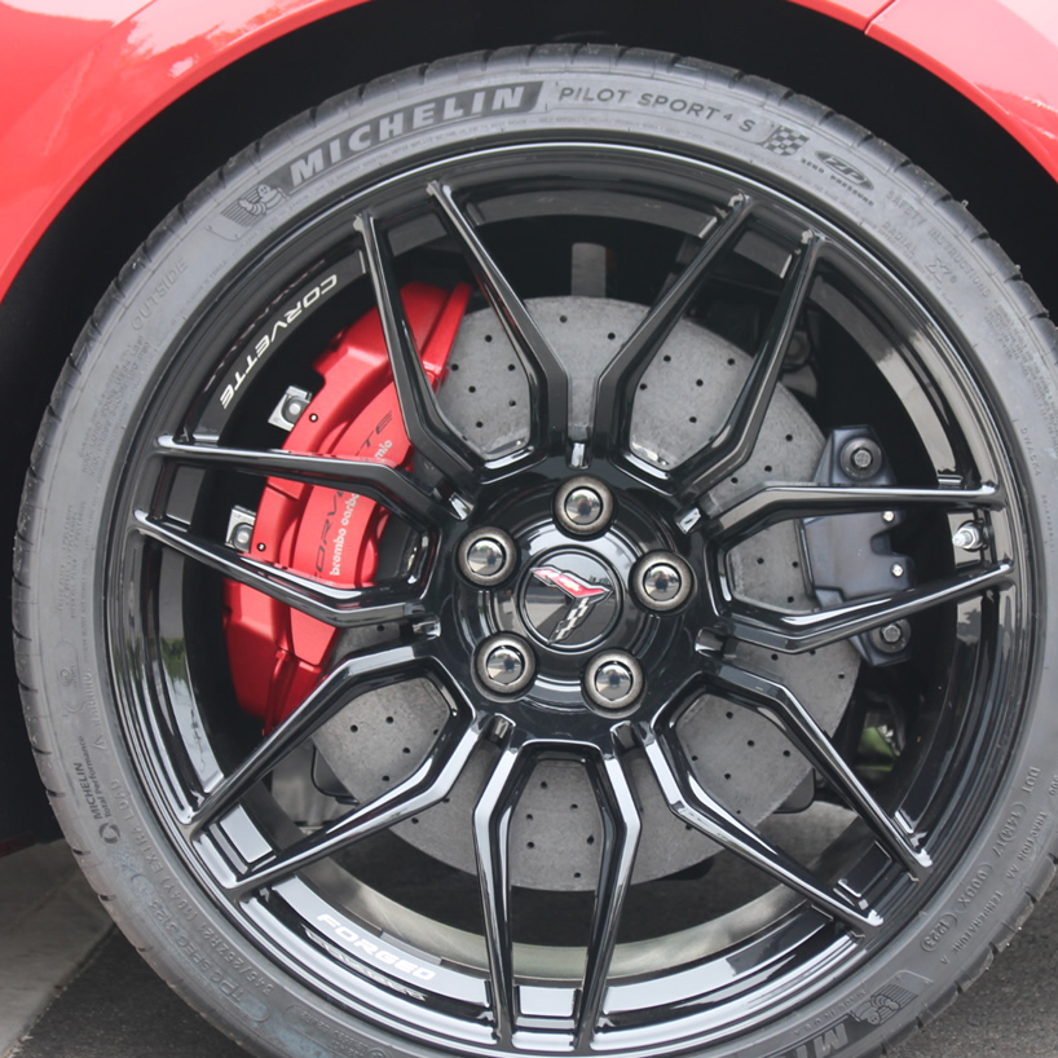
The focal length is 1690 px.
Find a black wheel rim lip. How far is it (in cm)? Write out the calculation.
Location: (796, 925)
Endpoints: (159, 809), (1006, 439)
Size in the image = sqrt((1006 - 159)^2 + (809 - 439)^2) = 924 px
Physical size: about 58.3 cm
Distance = focal length * physical size / size in the image = 1690 * 58.3 / 924 = 106.6 cm
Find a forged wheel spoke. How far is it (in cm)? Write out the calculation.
Location: (609, 889)
Endpoints: (585, 1048), (617, 750)
Size in the image = sqrt((617 - 585)^2 + (1048 - 750)^2) = 300 px
Physical size: about 19.2 cm
Distance = focal length * physical size / size in the image = 1690 * 19.2 / 300 = 108.2 cm
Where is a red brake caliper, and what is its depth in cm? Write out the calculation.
Location: (327, 510)
Endpoints: (247, 709), (418, 285)
Size in the image = sqrt((418 - 247)^2 + (709 - 285)^2) = 457 px
Physical size: about 30.8 cm
Distance = focal length * physical size / size in the image = 1690 * 30.8 / 457 = 113.9 cm
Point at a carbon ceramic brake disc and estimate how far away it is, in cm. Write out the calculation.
Location: (754, 574)
Endpoints: (559, 885), (684, 325)
Size in the image = sqrt((684 - 559)^2 + (885 - 325)^2) = 574 px
Physical size: about 39.6 cm
Distance = focal length * physical size / size in the image = 1690 * 39.6 / 574 = 116.6 cm
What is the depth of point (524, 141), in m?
1.034
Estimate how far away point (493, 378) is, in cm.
114.5
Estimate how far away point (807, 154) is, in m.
1.031
